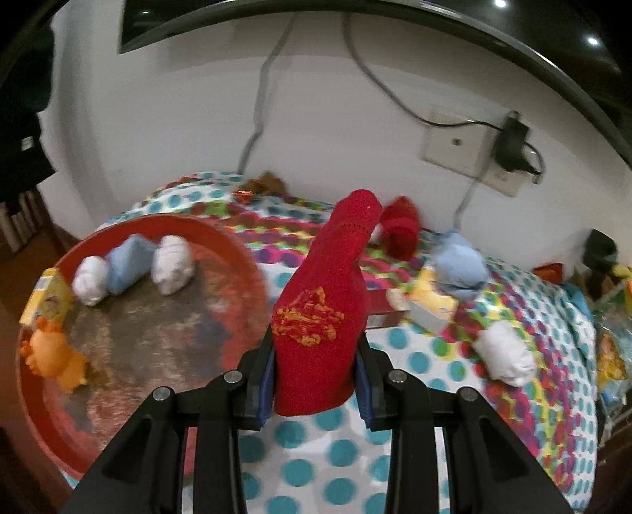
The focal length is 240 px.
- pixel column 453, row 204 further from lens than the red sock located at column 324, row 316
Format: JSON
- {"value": true}
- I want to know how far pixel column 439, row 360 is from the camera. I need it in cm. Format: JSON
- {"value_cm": 22.7}
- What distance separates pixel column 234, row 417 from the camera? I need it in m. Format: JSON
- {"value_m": 0.063}
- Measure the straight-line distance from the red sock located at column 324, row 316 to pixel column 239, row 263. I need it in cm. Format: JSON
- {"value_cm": 21.1}
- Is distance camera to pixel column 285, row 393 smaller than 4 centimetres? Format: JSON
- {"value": false}
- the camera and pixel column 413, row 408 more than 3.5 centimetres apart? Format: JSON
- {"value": true}
